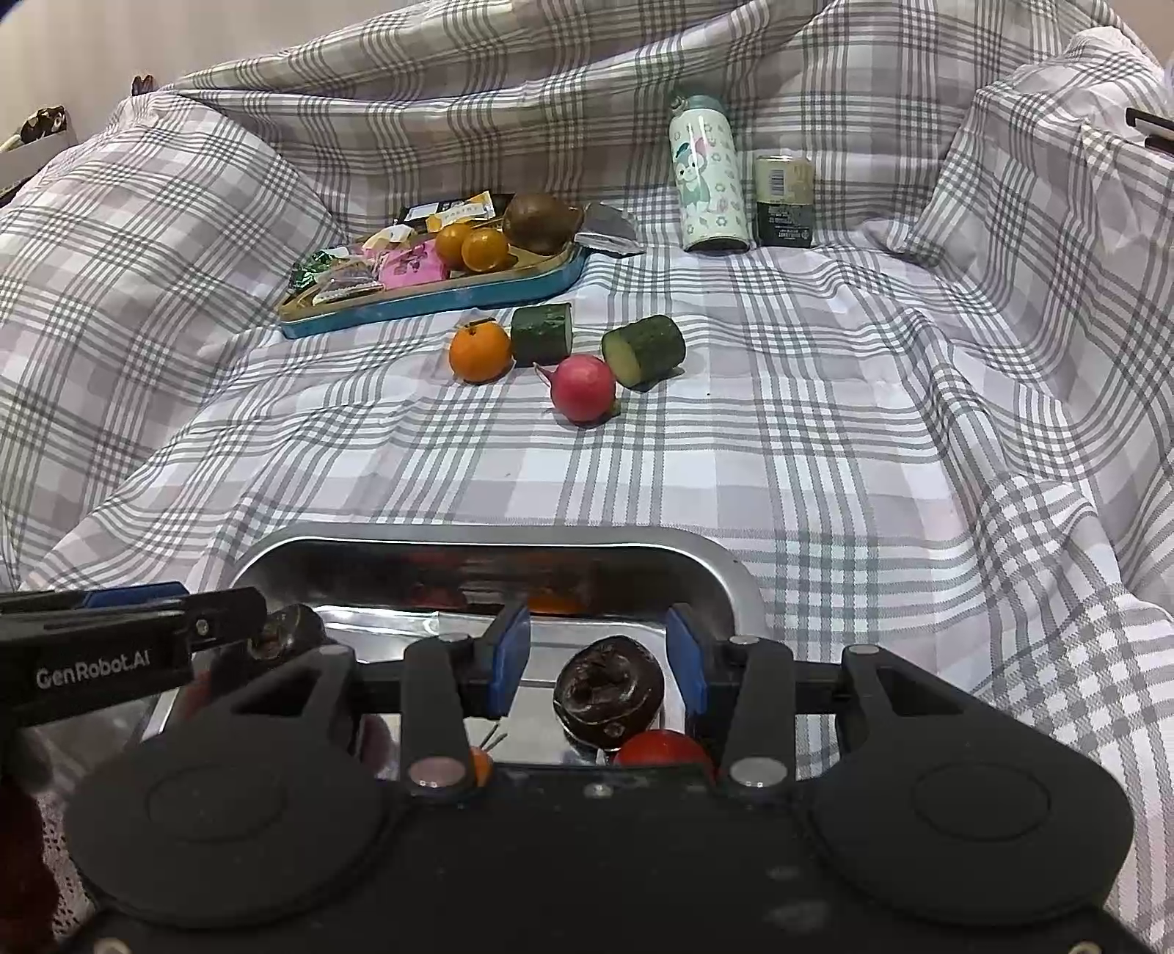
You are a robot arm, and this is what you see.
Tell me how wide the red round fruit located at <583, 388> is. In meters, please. It's about 0.035 m across.
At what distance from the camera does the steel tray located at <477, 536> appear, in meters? It's about 0.231 m away.
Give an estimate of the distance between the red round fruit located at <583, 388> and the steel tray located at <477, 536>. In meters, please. I get 0.099 m.
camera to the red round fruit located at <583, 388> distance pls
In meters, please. Its depth is about 0.284 m.
